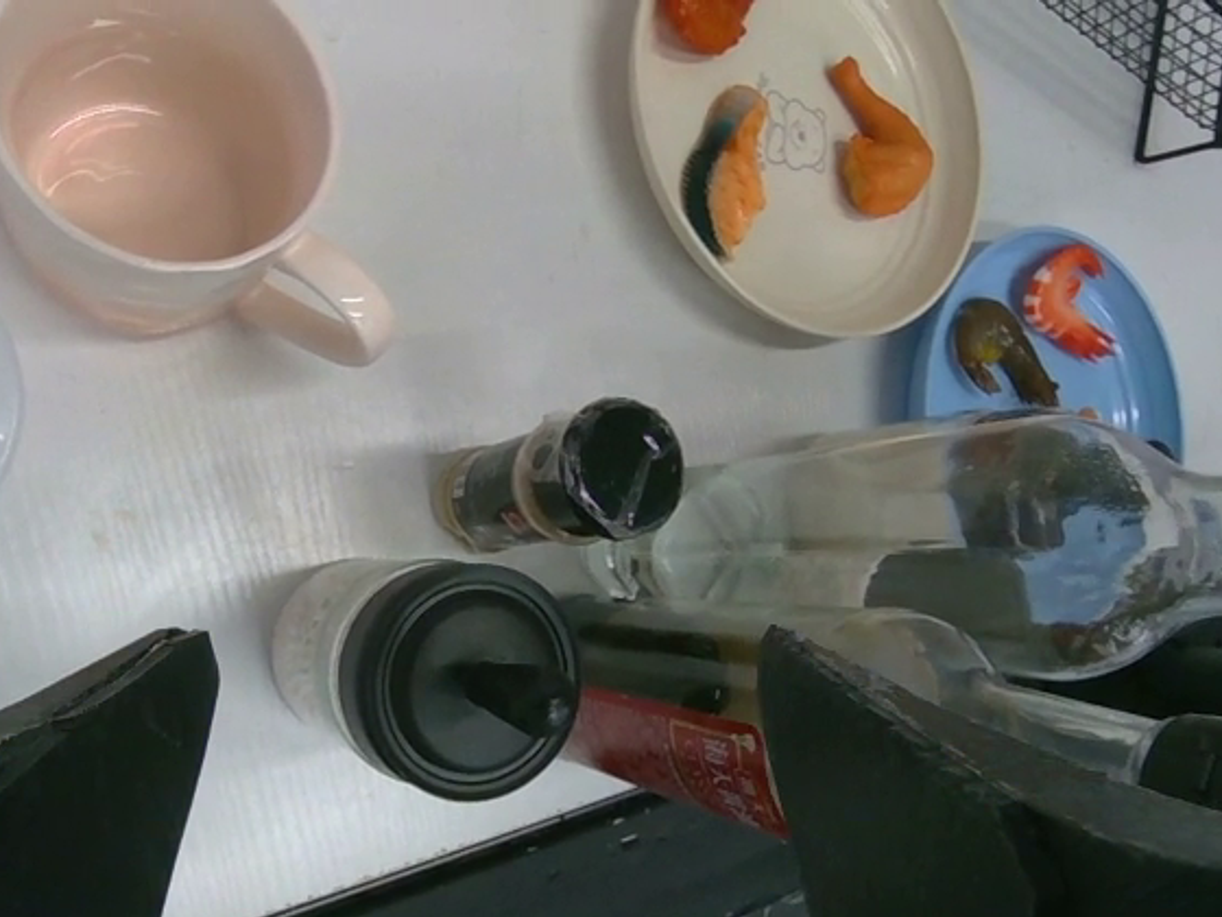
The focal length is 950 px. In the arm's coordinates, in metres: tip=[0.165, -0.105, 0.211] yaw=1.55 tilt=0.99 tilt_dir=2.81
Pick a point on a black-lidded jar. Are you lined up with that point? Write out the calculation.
Black-lidded jar: pixel (422, 645)
Going straight down, the gripper lands at: (243, 606)
Gap right in the picture: about 0.022 m
Gap up in the picture: about -0.006 m
Picture right, in the arm's axes = (cos(yaw), sin(yaw)) = (cos(1.55), sin(1.55)) = (0.021, 1.000)
Picture up, in the arm's axes = (-sin(yaw), cos(yaw)) = (-1.000, 0.021)
Move = gap right * picture right + gap up * picture up = 0.022 * (0.021, 1.000) + (-0.006) * (-1.000, 0.021) = (0.006, 0.022) m
New position = tip + move = (0.165, -0.105) + (0.006, 0.022) = (0.171, -0.083) m
Length of the move = sqrt(0.006^2 + 0.022^2) = 0.023 m
Lined up (within 0.02 m)? 0.023 >= 0.02, so no
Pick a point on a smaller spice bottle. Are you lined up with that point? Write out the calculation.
Smaller spice bottle: pixel (577, 485)
Going straight down, the gripper lands at: (243, 606)
Gap right in the picture: about 0.069 m
Gap up in the picture: about 0.036 m
Picture right, in the arm's axes = (cos(yaw), sin(yaw)) = (cos(1.55), sin(1.55)) = (0.021, 1.000)
Picture up, in the arm's axes = (-sin(yaw), cos(yaw)) = (-1.000, 0.021)
Move = gap right * picture right + gap up * picture up = 0.069 * (0.021, 1.000) + 0.036 * (-1.000, 0.021) = (-0.035, 0.070) m
New position = tip + move = (0.165, -0.105) + (-0.035, 0.070) = (0.130, -0.035) m
Length of the move = sqrt((-0.035)^2 + 0.070^2) = 0.078 m
Lined up (within 0.02 m)? 0.078 >= 0.02, so no
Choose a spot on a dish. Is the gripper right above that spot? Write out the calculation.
Dish: pixel (841, 274)
Going straight down, the gripper lands at: (243, 606)
Gap right in the picture: about 0.270 m
Gap up in the picture: about 0.153 m
Picture right, in the arm's axes = (cos(yaw), sin(yaw)) = (cos(1.55), sin(1.55)) = (0.021, 1.000)
Picture up, in the arm's axes = (-sin(yaw), cos(yaw)) = (-1.000, 0.021)
Move = gap right * picture right + gap up * picture up = 0.270 * (0.021, 1.000) + 0.153 * (-1.000, 0.021) = (-0.147, 0.273) m
New position = tip + move = (0.165, -0.105) + (-0.147, 0.273) = (0.018, 0.168) m
Length of the move = sqrt((-0.147)^2 + 0.273^2) = 0.310 m
Lined up (within 0.02 m)? 0.310 >= 0.02, so no
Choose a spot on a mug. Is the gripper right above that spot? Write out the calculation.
Mug: pixel (160, 108)
Going straight down, the gripper lands at: (243, 606)
Gap right in the picture: about -0.033 m
Gap up in the picture: about 0.163 m
Picture right, in the arm's axes = (cos(yaw), sin(yaw)) = (cos(1.55), sin(1.55)) = (0.021, 1.000)
Picture up, in the arm's axes = (-sin(yaw), cos(yaw)) = (-1.000, 0.021)
Move = gap right * picture right + gap up * picture up = -0.033 * (0.021, 1.000) + 0.163 * (-1.000, 0.021) = (-0.164, -0.030) m
New position = tip + move = (0.165, -0.105) + (-0.164, -0.030) = (0.001, -0.135) m
Length of the move = sqrt((-0.164)^2 + (-0.030)^2) = 0.167 m
Lined up (within 0.02 m)? 0.167 >= 0.02, so no
